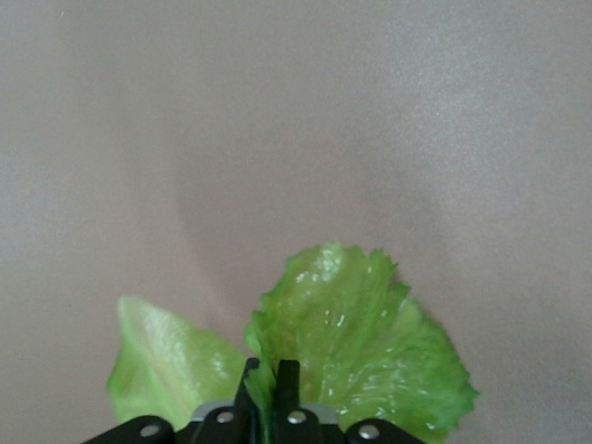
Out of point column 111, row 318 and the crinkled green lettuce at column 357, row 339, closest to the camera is the crinkled green lettuce at column 357, row 339.
